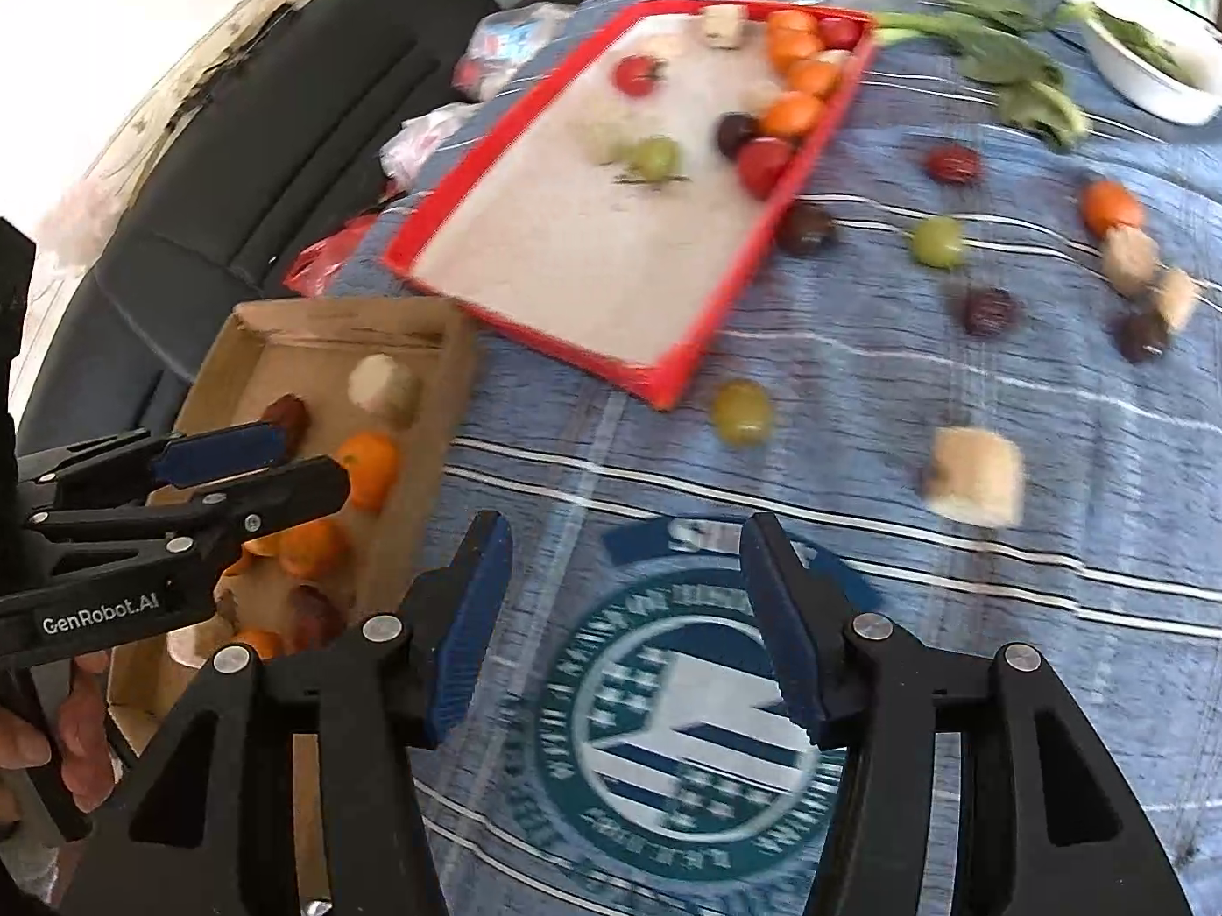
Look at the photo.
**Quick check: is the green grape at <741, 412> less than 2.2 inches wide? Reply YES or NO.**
YES.

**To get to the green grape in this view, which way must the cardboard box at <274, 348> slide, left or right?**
Right.

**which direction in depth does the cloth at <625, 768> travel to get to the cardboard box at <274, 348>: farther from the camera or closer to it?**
Farther.

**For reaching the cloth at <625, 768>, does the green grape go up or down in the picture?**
Down.

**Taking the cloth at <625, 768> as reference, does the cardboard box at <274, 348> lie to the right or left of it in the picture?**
Left.

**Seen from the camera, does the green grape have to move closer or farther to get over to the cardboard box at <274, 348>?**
Farther.

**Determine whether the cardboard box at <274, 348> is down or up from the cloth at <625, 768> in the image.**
Up.

